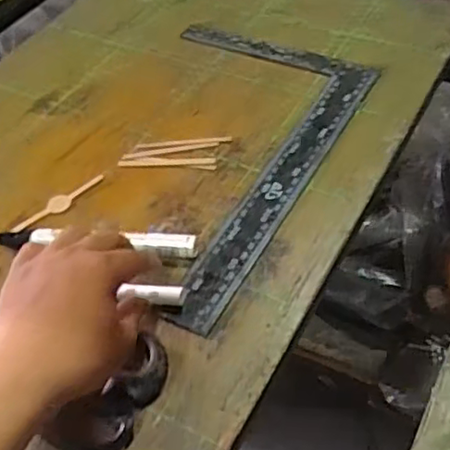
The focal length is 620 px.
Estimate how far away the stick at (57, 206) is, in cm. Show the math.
Endpoints: (9, 230), (103, 174)
True span ≈ 8.6 cm
Apparent span = √((103 − 9)² + (230 − 174)²) = 109 px
Distance = focal length × true span / apparent span = 620 × 8.6 / 109 = 48.9 cm
